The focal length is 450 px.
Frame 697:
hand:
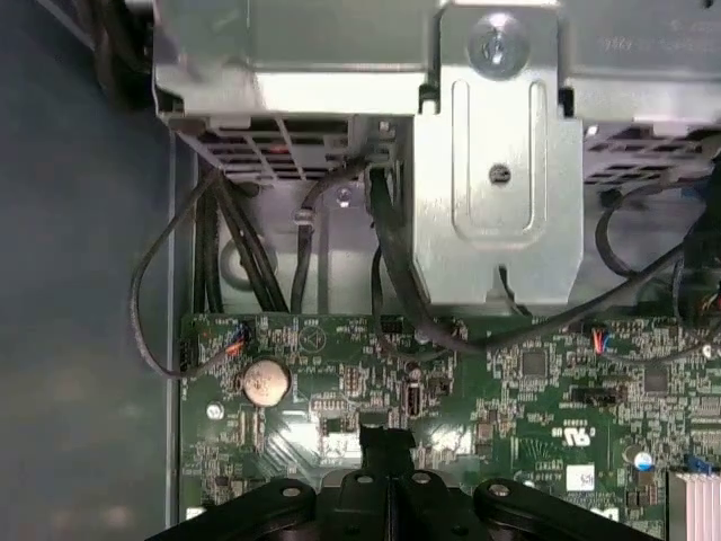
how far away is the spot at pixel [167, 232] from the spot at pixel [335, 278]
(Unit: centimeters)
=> 7.9 centimetres.
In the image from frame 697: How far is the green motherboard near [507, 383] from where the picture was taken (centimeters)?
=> 20.7 centimetres.
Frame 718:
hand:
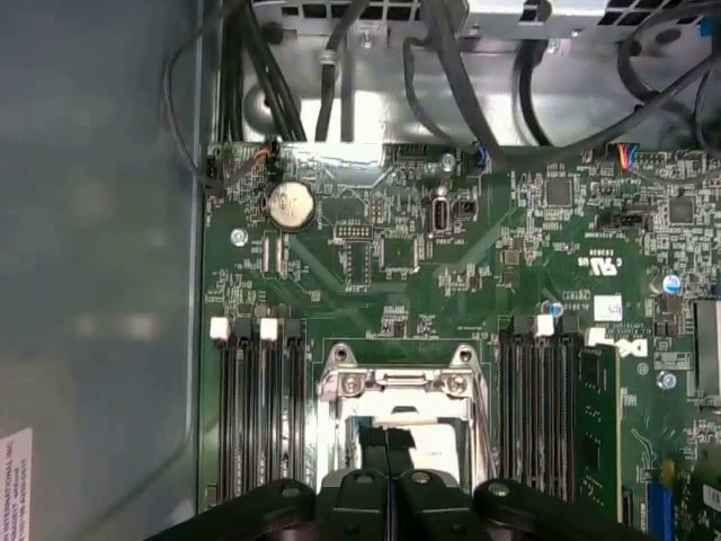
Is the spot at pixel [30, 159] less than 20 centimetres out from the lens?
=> Yes.
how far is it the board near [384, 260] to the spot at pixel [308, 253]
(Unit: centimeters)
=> 3.5 centimetres.
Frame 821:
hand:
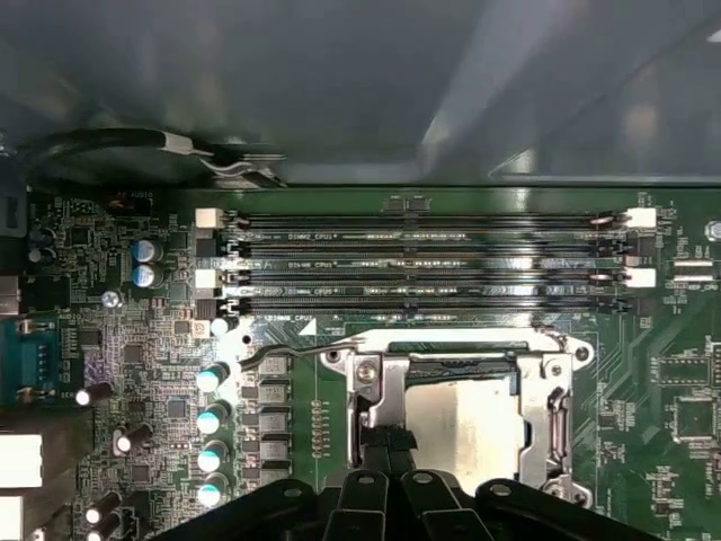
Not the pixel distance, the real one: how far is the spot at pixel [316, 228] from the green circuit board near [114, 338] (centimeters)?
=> 8.7 centimetres.
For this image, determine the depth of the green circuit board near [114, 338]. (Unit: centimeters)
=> 16.8 centimetres.
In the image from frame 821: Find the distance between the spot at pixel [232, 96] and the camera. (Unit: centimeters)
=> 9.6 centimetres.
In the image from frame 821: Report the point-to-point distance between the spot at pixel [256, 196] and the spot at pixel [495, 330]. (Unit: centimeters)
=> 10.3 centimetres.
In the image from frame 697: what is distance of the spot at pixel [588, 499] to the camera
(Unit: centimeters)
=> 20.7 centimetres.
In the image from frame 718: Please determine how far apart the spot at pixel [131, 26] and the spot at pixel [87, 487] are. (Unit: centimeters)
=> 13.6 centimetres.
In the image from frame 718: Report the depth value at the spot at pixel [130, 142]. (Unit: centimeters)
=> 14.0 centimetres.
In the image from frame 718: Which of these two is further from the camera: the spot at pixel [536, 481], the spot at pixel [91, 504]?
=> The spot at pixel [536, 481].
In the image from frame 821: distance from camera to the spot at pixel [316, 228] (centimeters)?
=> 16.8 centimetres.
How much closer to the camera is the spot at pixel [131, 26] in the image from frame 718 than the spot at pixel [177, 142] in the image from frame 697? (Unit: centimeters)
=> 6.1 centimetres.
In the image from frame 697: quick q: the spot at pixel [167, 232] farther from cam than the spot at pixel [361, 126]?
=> Yes.
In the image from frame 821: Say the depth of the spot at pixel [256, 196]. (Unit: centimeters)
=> 16.8 centimetres.
